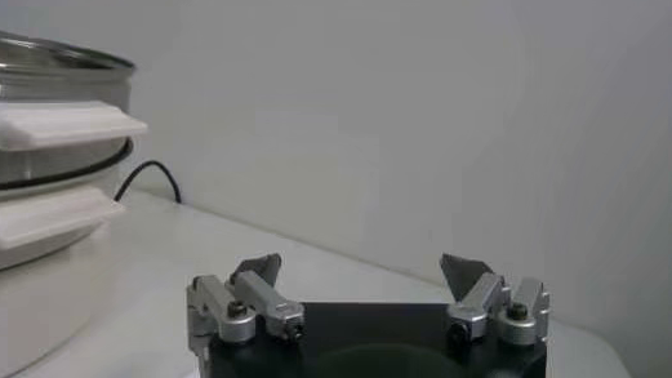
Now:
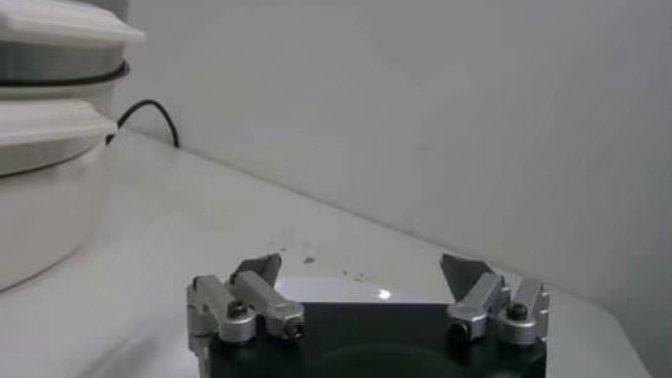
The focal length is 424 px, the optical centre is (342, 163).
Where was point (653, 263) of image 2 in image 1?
[644, 290]
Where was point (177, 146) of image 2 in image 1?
[179, 202]
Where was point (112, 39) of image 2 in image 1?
[120, 135]
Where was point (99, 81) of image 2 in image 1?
[107, 166]
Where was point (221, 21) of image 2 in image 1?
[215, 82]
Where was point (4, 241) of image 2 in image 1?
[24, 324]
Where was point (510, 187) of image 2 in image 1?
[500, 224]
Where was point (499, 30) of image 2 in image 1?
[476, 78]
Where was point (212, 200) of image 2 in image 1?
[215, 256]
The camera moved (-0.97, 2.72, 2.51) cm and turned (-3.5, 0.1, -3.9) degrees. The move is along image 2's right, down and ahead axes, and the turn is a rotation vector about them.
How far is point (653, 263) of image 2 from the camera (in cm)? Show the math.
Same point in image 1: (644, 290)
Lens distortion: small
Corrected for the turn = (644, 290) rotated by (3.5, -0.1, 3.9) degrees = (629, 282)
Disparity in x = 629 - 653 = -24 px
Pixels from centre = 629 - 342 = 287 px
Depth = (focal length * move right - pixels from centre * move ahead) / disparity = (424 * (-0.97) - 287 * 2.51) / (-24) = (-411.28 - 720.37) / (-24) = -1131.65 / (-24) = 47.2 cm
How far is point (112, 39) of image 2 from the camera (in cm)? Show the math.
Same point in image 1: (120, 135)
Lens distortion: small
Corrected for the turn = (120, 135) rotated by (3.5, -0.1, 3.9) degrees = (121, 94)
Disparity in y = 94 - 39 = 55 px
Pixels from centre = 94 - 163 = -69 px
Depth = (focal length * move down - pixels from centre * move ahead) / disparity = (424 * 2.72 - (-69) * 2.51) / 55 = (1153.28 - (-173.19)) / 55 = 1326.47 / 55 = 24.1 cm
